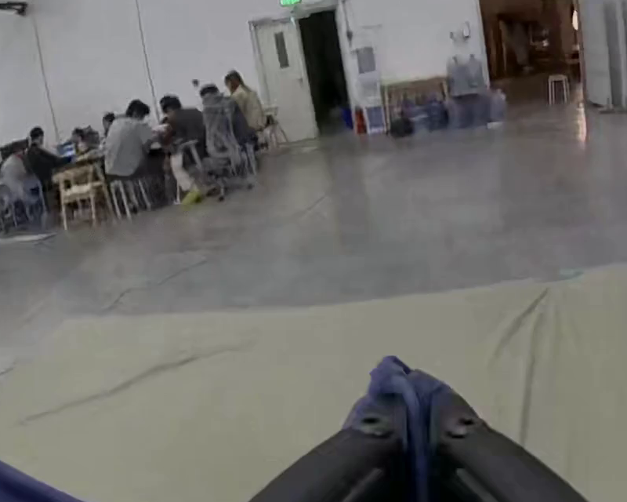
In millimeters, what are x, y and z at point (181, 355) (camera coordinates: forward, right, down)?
(1172, -362, 282)

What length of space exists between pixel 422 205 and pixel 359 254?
2.953 ft

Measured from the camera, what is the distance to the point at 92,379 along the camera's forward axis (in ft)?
3.742

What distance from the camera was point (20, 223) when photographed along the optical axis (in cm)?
590.6

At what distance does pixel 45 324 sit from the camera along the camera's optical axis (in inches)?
108.42

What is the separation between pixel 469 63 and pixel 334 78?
2.266m

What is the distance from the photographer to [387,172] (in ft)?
14.455

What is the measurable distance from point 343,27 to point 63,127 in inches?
221.01

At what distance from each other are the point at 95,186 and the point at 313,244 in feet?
10.916

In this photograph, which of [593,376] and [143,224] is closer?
[593,376]

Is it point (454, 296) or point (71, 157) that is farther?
point (71, 157)

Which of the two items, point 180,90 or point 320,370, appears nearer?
point 320,370

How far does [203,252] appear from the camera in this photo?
10.952 ft

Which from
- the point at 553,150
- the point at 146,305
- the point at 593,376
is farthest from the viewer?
the point at 553,150

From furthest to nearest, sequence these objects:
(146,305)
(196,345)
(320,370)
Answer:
(146,305), (196,345), (320,370)

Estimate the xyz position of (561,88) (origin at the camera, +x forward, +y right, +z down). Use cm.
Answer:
(635.4, 413.7, -275.4)

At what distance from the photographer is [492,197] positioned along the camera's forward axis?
3.163m

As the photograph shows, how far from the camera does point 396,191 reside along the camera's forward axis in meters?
3.780

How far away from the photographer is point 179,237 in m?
3.840

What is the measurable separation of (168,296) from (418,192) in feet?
7.009

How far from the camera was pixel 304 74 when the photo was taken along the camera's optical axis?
6.605 meters

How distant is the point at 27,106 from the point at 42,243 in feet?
15.217

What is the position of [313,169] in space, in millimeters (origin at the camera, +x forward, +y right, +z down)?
(5173, -7, -943)
